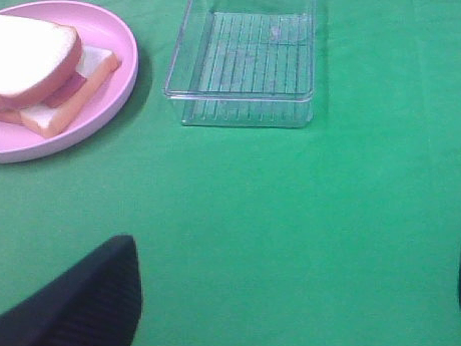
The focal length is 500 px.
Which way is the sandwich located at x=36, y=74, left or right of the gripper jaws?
Left.
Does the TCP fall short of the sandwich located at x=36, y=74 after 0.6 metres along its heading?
No.
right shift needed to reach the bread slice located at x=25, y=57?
No.
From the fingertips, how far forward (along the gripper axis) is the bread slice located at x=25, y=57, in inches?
13.8 inches.
